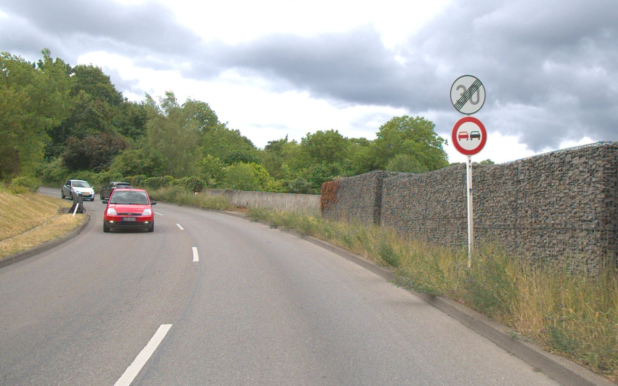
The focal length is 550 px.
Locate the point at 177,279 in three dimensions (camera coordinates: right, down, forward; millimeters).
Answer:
(-2327, 1466, 9770)

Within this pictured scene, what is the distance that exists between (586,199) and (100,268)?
8.87 m

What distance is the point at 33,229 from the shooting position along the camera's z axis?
18127 millimetres

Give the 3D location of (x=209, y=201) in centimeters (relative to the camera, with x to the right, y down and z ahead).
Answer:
(-645, 55, 3569)

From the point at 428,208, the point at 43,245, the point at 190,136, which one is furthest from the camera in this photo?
the point at 190,136

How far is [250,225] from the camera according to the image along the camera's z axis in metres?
23.8

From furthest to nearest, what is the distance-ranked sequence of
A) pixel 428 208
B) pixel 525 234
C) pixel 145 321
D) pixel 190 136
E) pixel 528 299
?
pixel 190 136 > pixel 428 208 > pixel 525 234 > pixel 145 321 > pixel 528 299

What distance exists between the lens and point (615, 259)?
638cm

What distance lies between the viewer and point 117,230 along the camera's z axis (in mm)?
20006

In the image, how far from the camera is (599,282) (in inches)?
233

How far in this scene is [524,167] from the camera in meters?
8.45

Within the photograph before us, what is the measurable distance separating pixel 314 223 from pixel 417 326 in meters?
12.9

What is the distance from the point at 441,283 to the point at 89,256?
9.00m

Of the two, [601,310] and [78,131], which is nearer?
[601,310]

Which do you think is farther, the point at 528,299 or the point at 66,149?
the point at 66,149

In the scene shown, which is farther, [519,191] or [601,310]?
[519,191]

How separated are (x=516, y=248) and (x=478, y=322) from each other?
2.63 m

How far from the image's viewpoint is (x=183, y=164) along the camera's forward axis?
59.7 metres

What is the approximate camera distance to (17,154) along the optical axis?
33414 millimetres

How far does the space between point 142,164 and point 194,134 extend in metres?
6.28

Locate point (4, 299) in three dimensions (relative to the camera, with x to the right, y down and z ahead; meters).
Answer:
(-4.37, 1.46, 7.96)

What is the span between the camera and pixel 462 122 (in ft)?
27.8

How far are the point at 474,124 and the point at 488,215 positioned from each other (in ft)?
5.84
